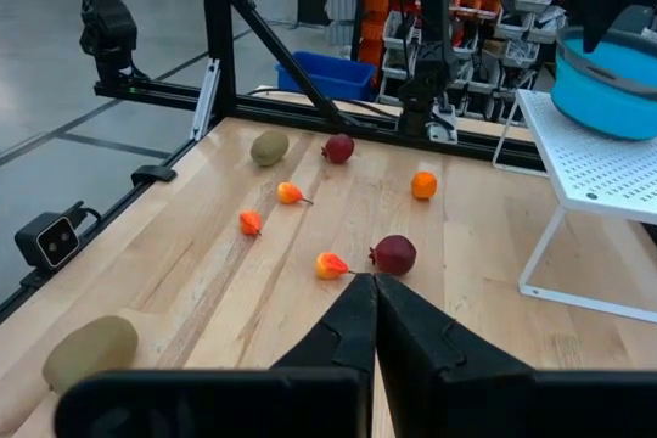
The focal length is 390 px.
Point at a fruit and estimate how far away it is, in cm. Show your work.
Pixel: (394, 253)
Edge pixels: (381, 241), (409, 270)
Apparent span = sqrt((409 - 381)^2 + (270 - 241)^2) = 40 px
True span ≈ 4.5 cm
Distance = focal length * true span / apparent span = 390 * 4.5 / 40 = 43.9 cm
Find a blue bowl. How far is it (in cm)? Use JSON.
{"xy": [632, 85], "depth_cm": 41.2}
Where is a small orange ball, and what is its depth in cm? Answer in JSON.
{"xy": [424, 181], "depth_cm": 57.7}
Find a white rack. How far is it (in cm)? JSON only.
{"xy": [643, 181], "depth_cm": 40.7}
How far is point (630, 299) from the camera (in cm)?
46.0
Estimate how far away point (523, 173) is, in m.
0.679
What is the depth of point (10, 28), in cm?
371.0
